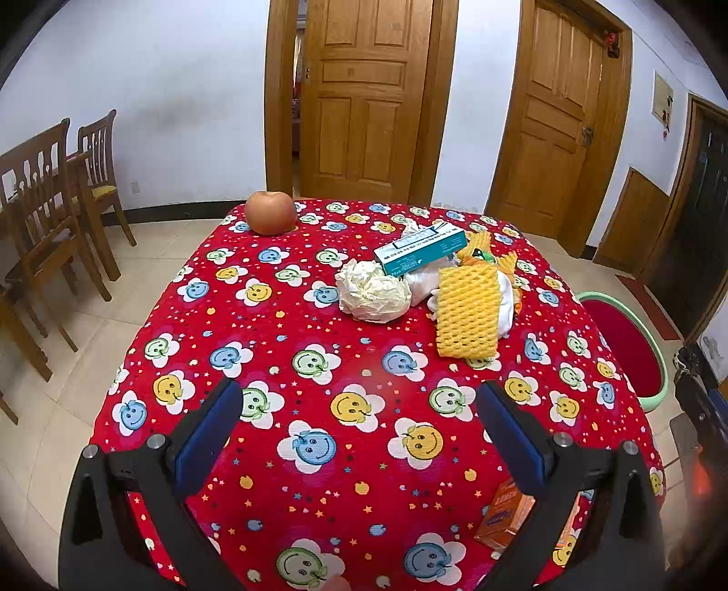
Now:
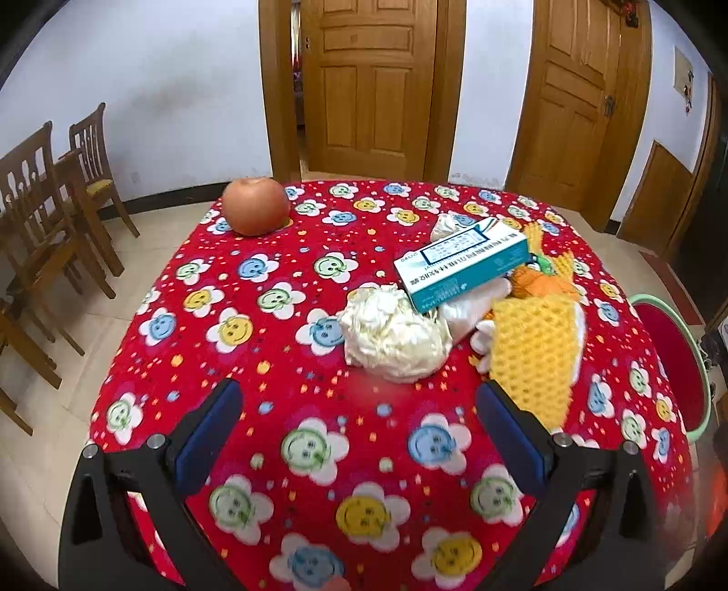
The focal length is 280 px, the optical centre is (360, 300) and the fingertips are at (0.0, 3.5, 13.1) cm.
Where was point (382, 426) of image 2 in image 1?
[364, 350]
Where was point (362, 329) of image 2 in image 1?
[352, 280]
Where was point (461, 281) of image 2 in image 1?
[418, 257]
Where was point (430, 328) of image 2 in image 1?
[396, 282]
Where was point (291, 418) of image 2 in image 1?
[300, 344]
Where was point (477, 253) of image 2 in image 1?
[428, 240]
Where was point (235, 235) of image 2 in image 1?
[253, 234]
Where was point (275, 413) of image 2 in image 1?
[288, 341]
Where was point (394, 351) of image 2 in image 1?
[372, 296]
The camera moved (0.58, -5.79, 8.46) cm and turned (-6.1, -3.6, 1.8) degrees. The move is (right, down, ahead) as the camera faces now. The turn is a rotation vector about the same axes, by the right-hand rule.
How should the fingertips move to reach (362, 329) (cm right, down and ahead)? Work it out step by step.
Same point in image 1: (352, 280)
Lens distortion: small
Corrected for the turn = (352, 280) rotated by (6.1, 3.6, -1.8) degrees = (369, 250)
Parallax in y = 250 - 329 = -79 px
Pixels from centre = 250 - 300 = -50 px
Depth = (focal length * move down - pixels from centre * move ahead) / parallax = (280 * (-5.79) - (-50) * 8.46) / (-79) = (-1621.2 - (-423)) / (-79) = -1198.2 / (-79) = 15.2 cm
Right of the camera = (x - centre x) * depth / focal length = (362 - 360) * 15.2 / 280 = 0.1 cm
Down from the camera = (y - centre y) * depth / focal length = (329 - 300) * 15.2 / 280 = 1.6 cm
Offset = (right, down, depth) - fingertips = (0.1, 1.6, 15.2) - (0.0, 3.5, 13.1) = (0.1, -1.9, 2.1) cm
Is that point where the fingertips would close? no
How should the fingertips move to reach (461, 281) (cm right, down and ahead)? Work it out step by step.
Same point in image 1: (418, 257)
Lens distortion: small
Corrected for the turn = (418, 257) rotated by (6.1, 3.6, -1.8) degrees = (436, 223)
Parallax in y = 223 - 281 = -58 px
Pixels from centre = 223 - 300 = -77 px
Depth = (focal length * move down - pixels from centre * move ahead) / parallax = (280 * (-5.79) - (-77) * 8.46) / (-58) = (-1621.2 - (-651.42)) / (-58) = -969.78 / (-58) = 16.7 cm
Right of the camera ~ 6.3 cm
Down from the camera ~ -1.2 cm
Offset = (right, down, depth) - fingertips = (6.3, -1.2, 16.7) - (0.0, 3.5, 13.1) = (6.3, -4.7, 3.6) cm
Is that point where the fingertips would close? no
